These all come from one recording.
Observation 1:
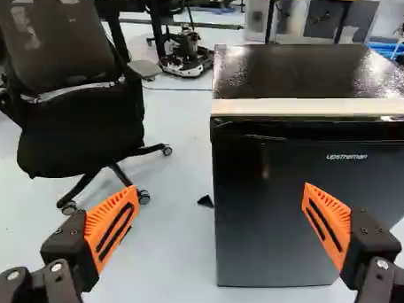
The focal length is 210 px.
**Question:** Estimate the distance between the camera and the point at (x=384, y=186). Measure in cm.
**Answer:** 39.4

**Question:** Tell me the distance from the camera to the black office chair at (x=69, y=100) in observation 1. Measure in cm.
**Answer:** 96.9

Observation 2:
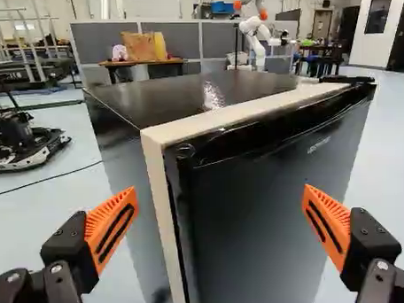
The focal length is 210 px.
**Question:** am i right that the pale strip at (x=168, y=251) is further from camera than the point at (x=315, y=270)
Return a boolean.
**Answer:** False

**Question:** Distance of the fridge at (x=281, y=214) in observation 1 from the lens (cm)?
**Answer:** 47.8

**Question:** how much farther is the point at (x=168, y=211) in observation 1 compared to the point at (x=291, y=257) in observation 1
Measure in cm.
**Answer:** 47.6

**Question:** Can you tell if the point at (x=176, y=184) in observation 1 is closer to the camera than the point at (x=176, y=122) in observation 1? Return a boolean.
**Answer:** True

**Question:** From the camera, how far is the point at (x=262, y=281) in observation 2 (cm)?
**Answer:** 35.0

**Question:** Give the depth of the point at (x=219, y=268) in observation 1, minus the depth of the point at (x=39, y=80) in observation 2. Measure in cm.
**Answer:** -383.4

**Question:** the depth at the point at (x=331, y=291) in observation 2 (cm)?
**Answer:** 79.3

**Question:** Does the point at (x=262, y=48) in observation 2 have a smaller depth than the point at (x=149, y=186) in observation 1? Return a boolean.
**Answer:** False

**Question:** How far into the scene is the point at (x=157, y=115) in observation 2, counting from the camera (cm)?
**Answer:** 26.5

